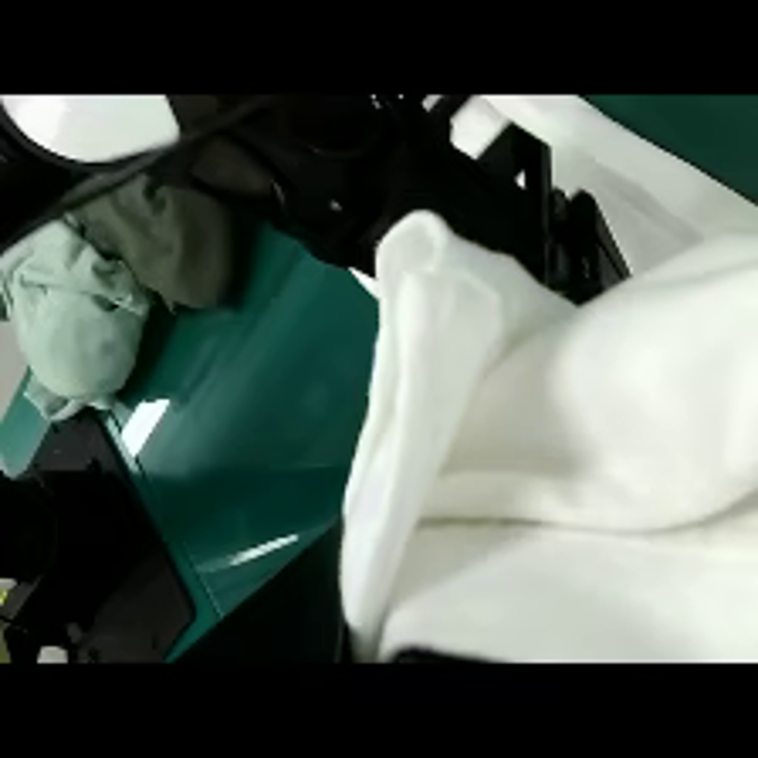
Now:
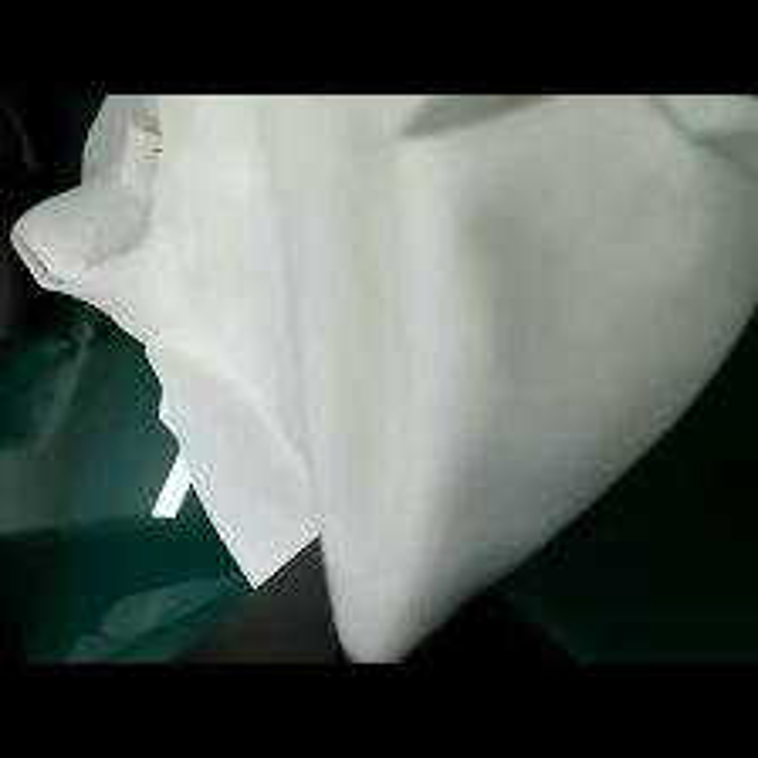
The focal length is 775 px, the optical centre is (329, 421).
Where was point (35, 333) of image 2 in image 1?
[228, 306]
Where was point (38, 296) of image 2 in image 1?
[240, 278]
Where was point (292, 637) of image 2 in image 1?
on the gripper
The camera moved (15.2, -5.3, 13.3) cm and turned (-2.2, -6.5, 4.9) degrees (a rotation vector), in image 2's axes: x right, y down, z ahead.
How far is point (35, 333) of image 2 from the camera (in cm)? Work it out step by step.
Match in image 1: (228, 306)
Lens distortion: small
Corrected for the turn = (228, 306) rotated by (2.2, 6.5, -4.9) degrees = (305, 282)
Shift in x = 305 − 35 = 270 px
Pixels from centre = 305 − 329 = -24 px
Depth = (focal length × move right − pixels from centre × move ahead) / shift = (775 × 15.2 − (-24) × 13.3) / 270 = (11780 − (-319.2)) / 270 = 12099.2 / 270 = 44.8 cm
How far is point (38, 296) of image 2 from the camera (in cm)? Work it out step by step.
Match in image 1: (240, 278)
Lens distortion: small
Corrected for the turn = (240, 278) rotated by (2.2, 6.5, -4.9) degrees = (315, 253)
Shift in x = 315 − 38 = 277 px
Pixels from centre = 315 − 329 = -14 px
Depth = (focal length × move right − pixels from centre × move ahead) / shift = (775 × 15.2 − (-14) × 13.3) / 277 = (11780 − (-186.2)) / 277 = 11966.2 / 277 = 43.2 cm
